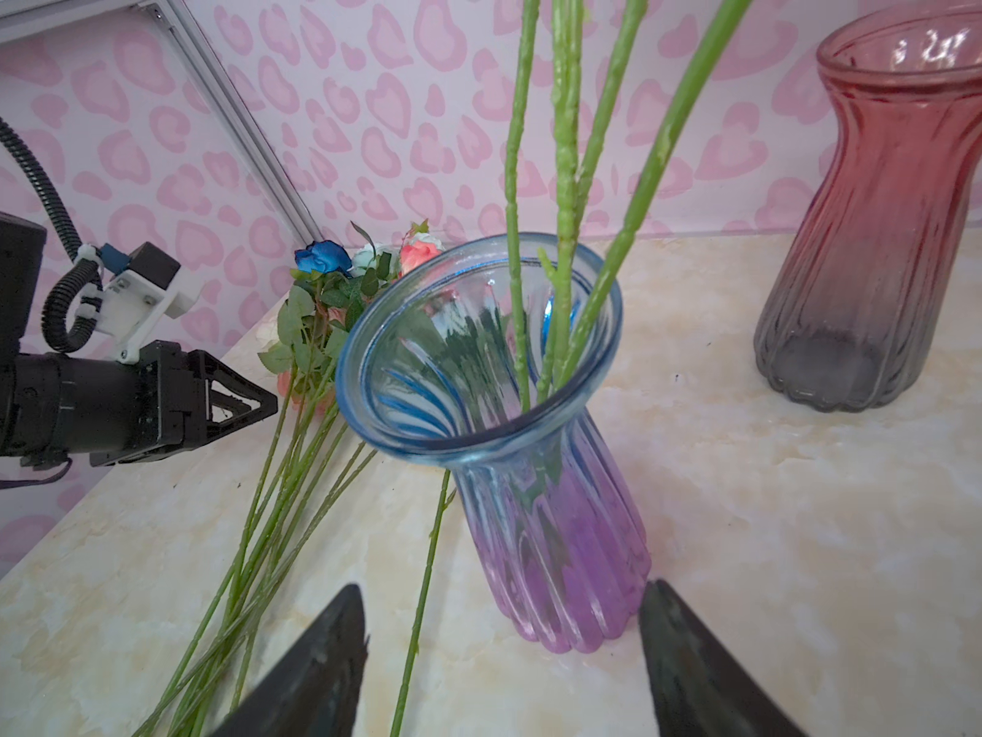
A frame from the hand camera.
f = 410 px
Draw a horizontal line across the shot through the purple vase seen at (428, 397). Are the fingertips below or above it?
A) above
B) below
B)
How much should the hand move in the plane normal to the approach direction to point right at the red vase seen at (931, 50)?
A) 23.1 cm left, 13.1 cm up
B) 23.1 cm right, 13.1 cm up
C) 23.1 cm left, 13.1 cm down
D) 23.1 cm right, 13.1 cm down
B)
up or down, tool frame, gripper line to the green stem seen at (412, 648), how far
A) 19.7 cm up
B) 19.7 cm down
B)
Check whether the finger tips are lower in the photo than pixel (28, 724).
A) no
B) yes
A)
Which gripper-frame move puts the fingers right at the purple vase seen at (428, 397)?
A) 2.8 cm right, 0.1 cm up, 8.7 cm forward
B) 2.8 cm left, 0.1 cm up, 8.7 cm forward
B)
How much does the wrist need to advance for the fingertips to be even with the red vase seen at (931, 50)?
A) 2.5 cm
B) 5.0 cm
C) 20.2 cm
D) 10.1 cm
C)
